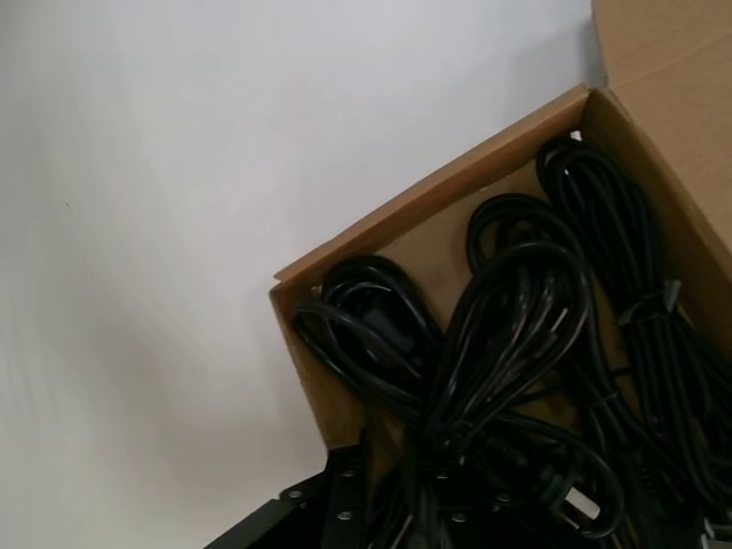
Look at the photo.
Could you check which is nearer to the camera, pixel [555, 448] or pixel [128, 515]?

pixel [555, 448]

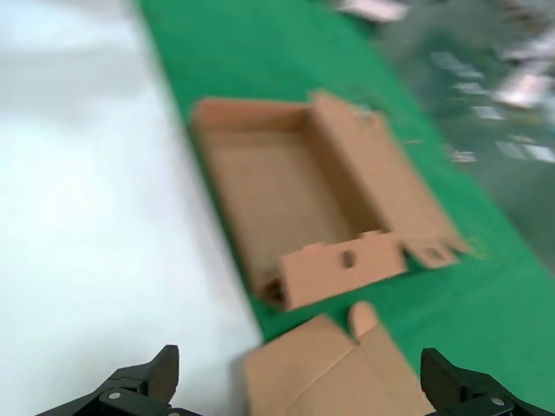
Could you check which is nearer to the camera, pixel [358, 146] or pixel [72, 165]?

pixel [72, 165]

